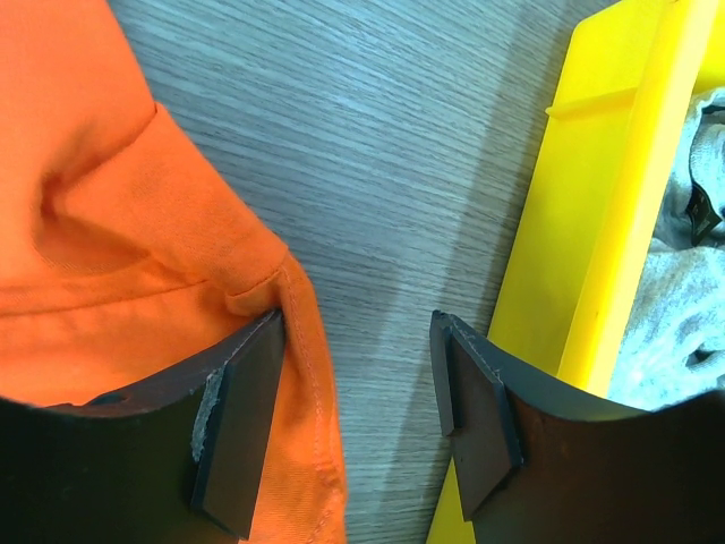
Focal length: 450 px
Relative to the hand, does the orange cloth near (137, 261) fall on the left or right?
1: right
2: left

2: left

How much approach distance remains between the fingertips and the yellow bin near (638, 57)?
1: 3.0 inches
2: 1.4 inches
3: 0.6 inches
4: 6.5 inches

1: 3.0 inches

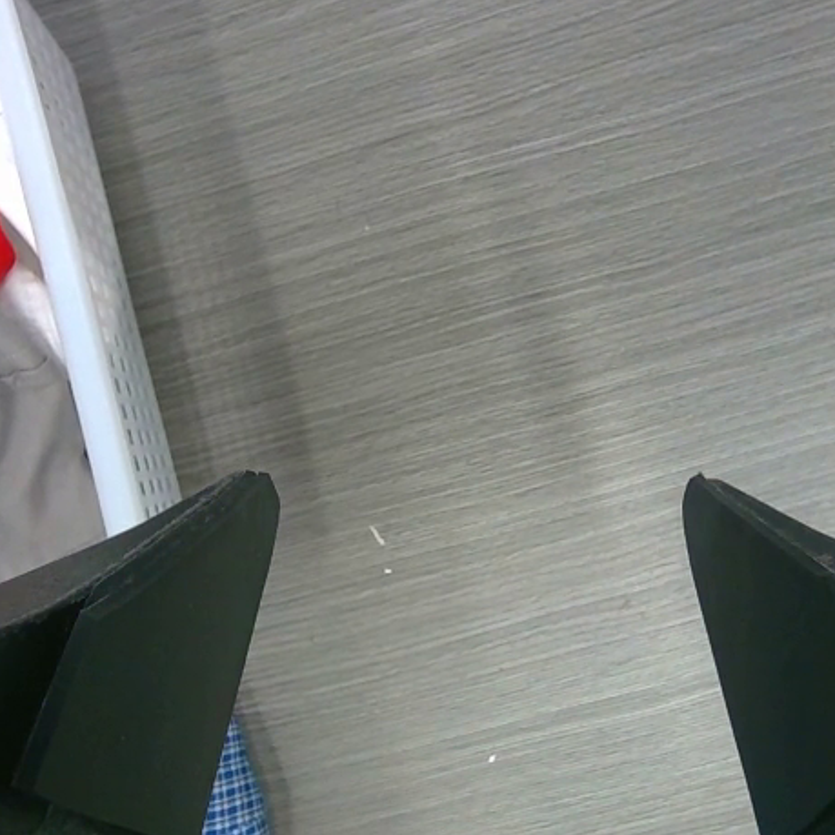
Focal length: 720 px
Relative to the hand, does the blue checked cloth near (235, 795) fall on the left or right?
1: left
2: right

1: left

